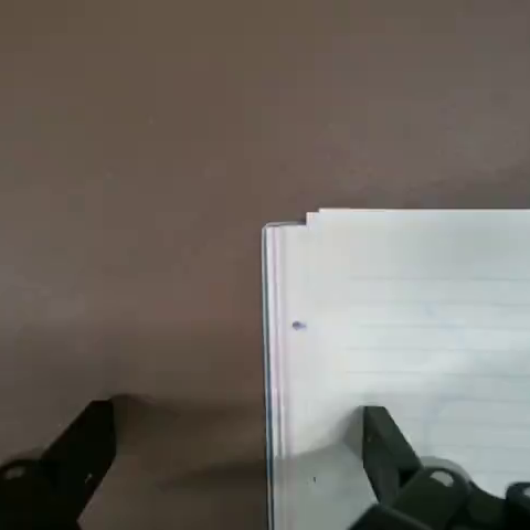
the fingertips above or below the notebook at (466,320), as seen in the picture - below
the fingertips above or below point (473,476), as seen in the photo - above
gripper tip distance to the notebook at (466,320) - 8.4 centimetres
